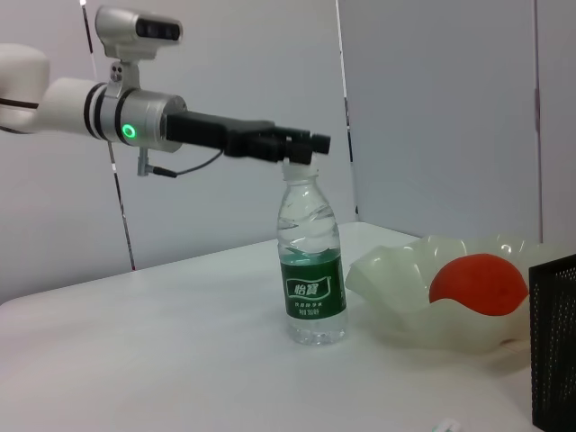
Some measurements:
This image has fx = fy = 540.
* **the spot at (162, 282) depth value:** 78.8 centimetres
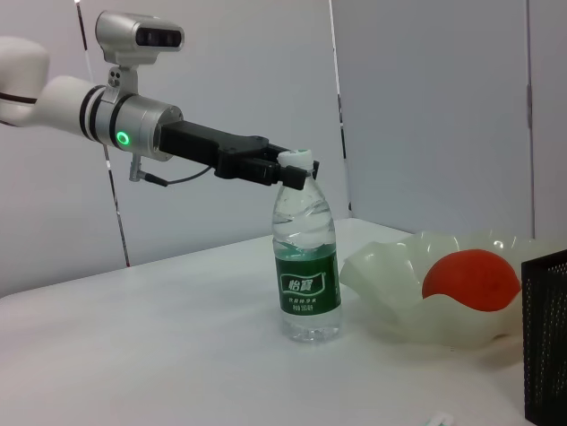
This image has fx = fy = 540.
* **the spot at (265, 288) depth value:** 68.9 centimetres
